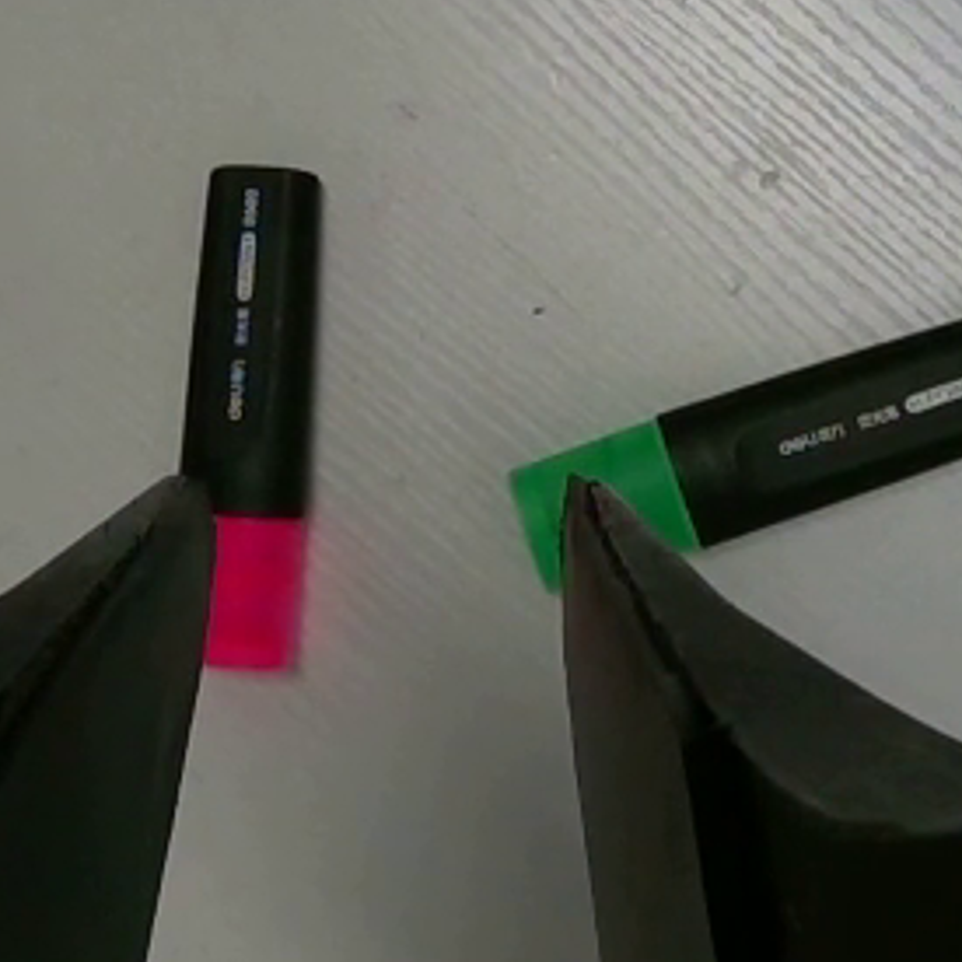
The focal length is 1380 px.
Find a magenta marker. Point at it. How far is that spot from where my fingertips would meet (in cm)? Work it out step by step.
Where the fingertips would meet: pixel (383, 516), depth ≈ 14.9 cm
Magenta marker: pixel (250, 404), depth ≈ 28.3 cm
Ahead = object depth - fingertip depth = 28.3 - 14.9 = 13.4 cm
Right of the fingertips ≈ -3.3 cm
Down from the fingertips ≈ -0.8 cm
Total distance = √(ahead² + right² + down²) = √(13.4² + (-3.3)² + (-0.8)²) = 13.8 cm
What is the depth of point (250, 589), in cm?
28.3
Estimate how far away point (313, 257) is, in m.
0.290
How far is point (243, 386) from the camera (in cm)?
28.4
